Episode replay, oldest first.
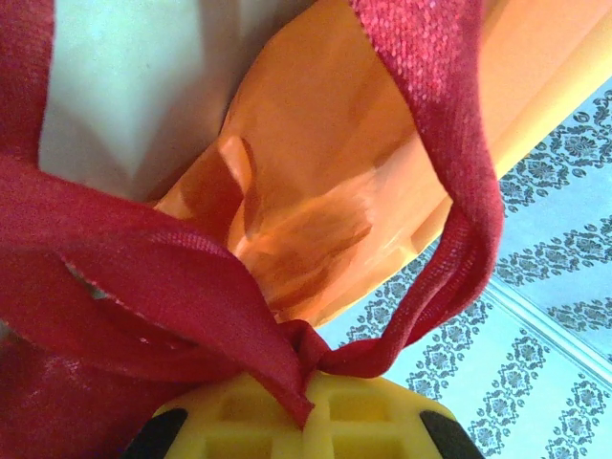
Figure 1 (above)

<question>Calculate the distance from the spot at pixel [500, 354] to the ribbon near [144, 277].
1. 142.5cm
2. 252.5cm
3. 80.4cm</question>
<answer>3</answer>
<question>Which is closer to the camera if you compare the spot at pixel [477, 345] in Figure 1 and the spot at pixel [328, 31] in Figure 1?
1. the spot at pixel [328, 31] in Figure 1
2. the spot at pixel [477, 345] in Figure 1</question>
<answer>1</answer>
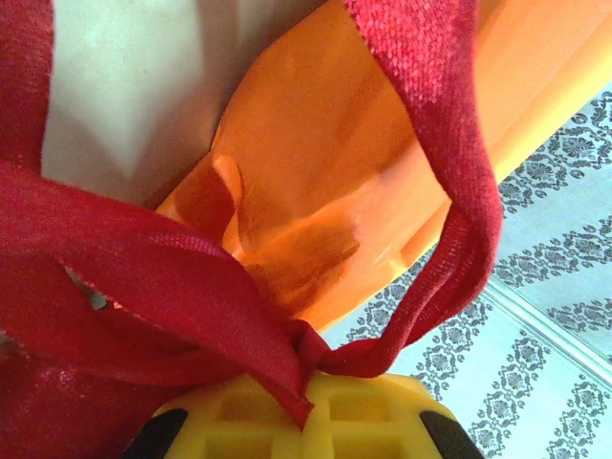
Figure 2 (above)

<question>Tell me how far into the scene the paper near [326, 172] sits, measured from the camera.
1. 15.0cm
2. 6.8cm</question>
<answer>2</answer>
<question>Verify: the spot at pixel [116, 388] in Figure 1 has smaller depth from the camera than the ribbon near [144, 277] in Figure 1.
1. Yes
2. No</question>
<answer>2</answer>
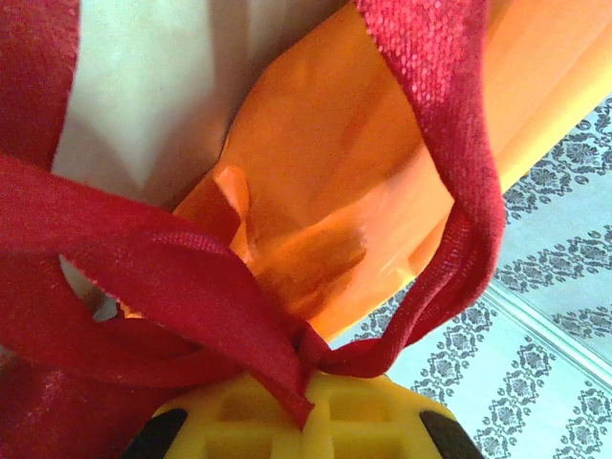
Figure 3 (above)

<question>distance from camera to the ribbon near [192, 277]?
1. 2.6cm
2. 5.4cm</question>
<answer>2</answer>
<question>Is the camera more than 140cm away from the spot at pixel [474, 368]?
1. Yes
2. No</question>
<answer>2</answer>
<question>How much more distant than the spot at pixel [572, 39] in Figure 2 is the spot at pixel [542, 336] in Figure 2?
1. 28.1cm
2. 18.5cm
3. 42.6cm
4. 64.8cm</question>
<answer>4</answer>
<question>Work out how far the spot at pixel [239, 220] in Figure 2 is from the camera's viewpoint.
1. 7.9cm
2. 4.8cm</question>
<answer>1</answer>
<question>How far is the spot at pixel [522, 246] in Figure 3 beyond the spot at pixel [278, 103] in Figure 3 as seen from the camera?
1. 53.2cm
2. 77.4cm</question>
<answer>1</answer>
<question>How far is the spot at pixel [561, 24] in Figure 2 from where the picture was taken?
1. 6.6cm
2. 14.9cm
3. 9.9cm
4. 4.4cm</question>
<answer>1</answer>
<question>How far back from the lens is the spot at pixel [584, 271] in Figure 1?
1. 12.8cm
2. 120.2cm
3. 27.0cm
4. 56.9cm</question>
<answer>4</answer>
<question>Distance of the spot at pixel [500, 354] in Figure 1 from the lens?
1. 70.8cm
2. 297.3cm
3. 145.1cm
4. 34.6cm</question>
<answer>1</answer>
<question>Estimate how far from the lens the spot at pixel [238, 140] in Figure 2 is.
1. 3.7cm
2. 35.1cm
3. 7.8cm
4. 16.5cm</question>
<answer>3</answer>
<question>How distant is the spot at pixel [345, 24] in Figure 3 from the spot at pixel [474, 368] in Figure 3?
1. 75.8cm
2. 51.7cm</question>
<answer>1</answer>
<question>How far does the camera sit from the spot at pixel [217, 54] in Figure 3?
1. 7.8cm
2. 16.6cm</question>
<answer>1</answer>
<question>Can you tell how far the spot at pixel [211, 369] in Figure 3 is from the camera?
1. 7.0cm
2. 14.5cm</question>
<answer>1</answer>
